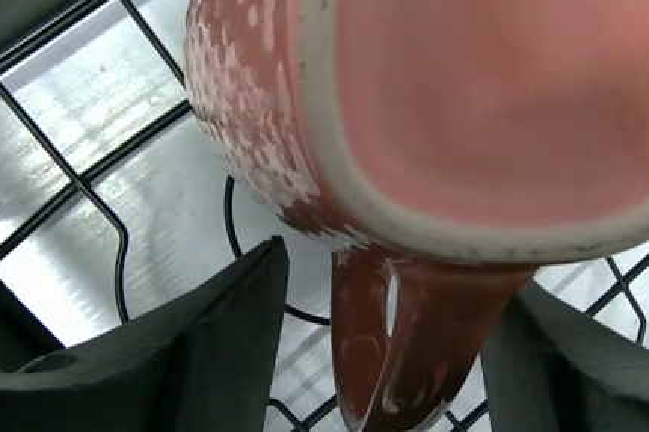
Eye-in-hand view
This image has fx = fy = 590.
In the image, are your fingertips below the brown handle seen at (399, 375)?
No.
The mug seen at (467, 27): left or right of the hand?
Right.
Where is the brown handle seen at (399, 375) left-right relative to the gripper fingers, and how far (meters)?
Right: 0.006 metres.
